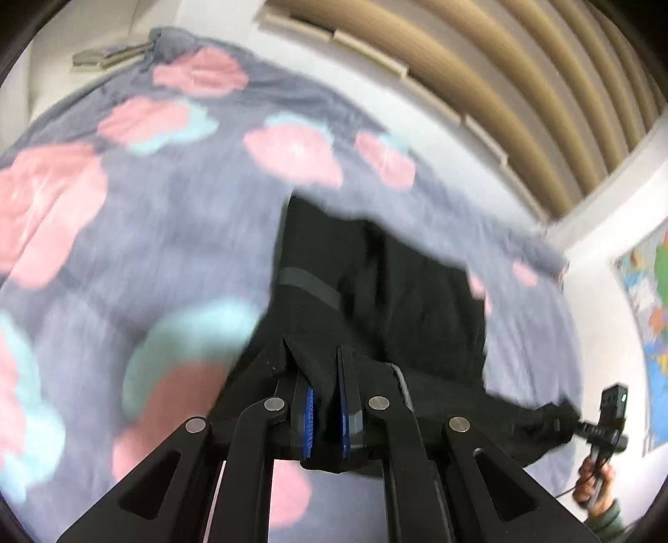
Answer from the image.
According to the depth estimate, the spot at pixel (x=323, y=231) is 0.37 meters from the camera.
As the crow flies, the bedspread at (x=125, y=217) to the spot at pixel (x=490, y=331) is 0.79 meters.
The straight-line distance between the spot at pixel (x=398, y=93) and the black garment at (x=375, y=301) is 0.67 meters.
